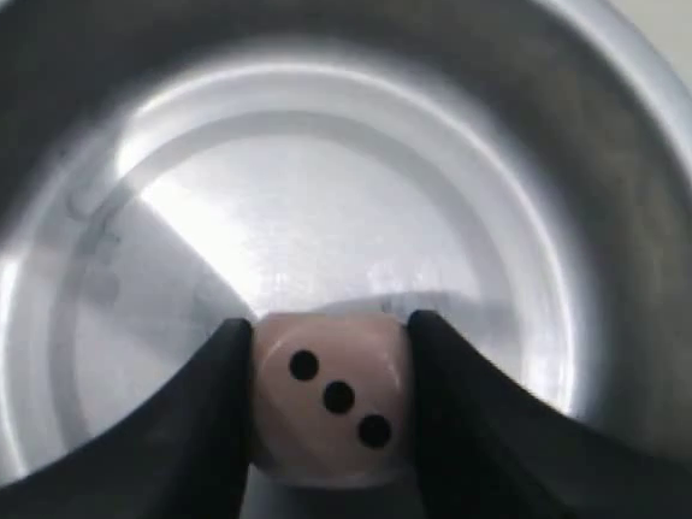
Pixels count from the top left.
- Determine whether the die is wider than 0.05 m. Format: JSON
- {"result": false}
